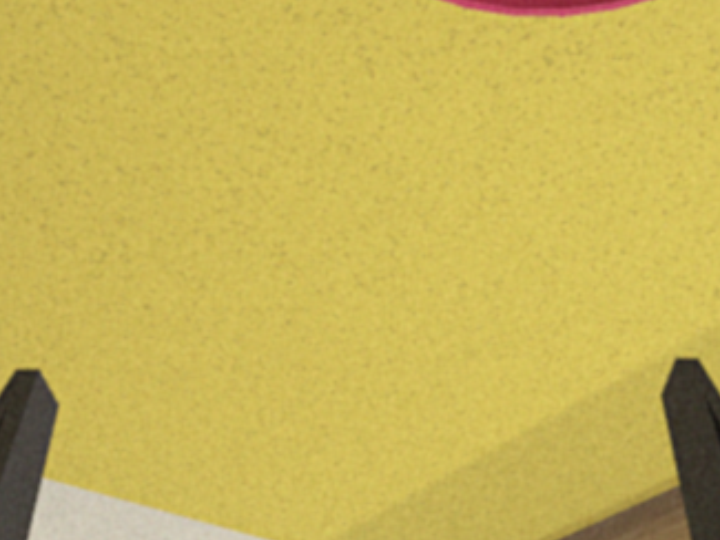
**Question:** Guess how far the spot at <118, 328> is from the lens. Give it in centimeters.
**Answer:** Estimated at 51.7 cm.

**Question:** Please tell me the depth of the spot at <515, 390> as seen from the camera. Give it in centimeters.
**Answer:** The depth is 57.0 cm.

**Question:** Give me the depth of the spot at <694, 151>. Give it in centimeters.
**Answer:** Depth: 40.6 cm.

**Question:** Depth comparison between the spot at <165, 226> and the spot at <249, 505>: which is farther?
**Answer:** The spot at <249, 505> is deeper.

**Question:** Looking at this photo, what's the depth of the spot at <282, 474> in centimeters?
**Answer:** 65.8 cm.

**Question:** What's the as-the-crow-flies distance from the spot at <464, 326> to the spot at <165, 226> in centimeters?
**Answer:** Roughly 17.8 cm in a straight line.

**Question:** What distance is there between the spot at <282, 474> and the spot at <118, 328> in centimeters?
**Answer:** About 20.0 cm, straight-line.

**Question:** What is the Euclidean distance between the spot at <694, 151> and the spot at <515, 390> in centimeters?
**Answer:** ~21.8 cm

